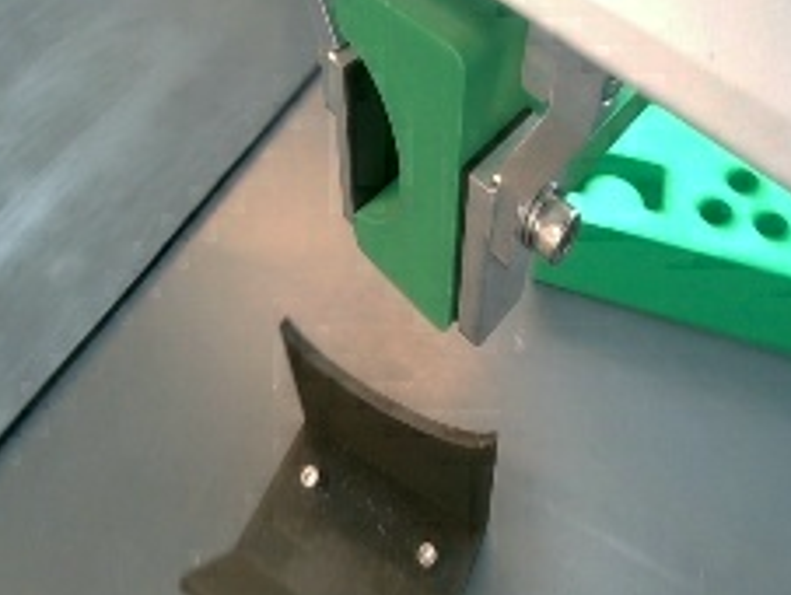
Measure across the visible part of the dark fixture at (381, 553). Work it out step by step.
Real size ≈ 11.8 cm
Edges: (260, 507), (462, 585)
Size in the image = √((462 - 260)² + (585 - 507)²) = 217 px
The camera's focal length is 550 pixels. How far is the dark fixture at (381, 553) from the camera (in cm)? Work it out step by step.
Distance = focal length · real size / size in the image = 550 · 11.8 / 217 = 29.9 cm
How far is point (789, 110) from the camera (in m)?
0.062
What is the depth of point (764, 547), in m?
0.290
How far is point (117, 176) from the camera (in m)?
0.403
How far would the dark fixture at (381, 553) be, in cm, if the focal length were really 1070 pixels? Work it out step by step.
Distance = focal length · real size / size in the image = 1070 · 11.8 / 217 = 58.2 cm
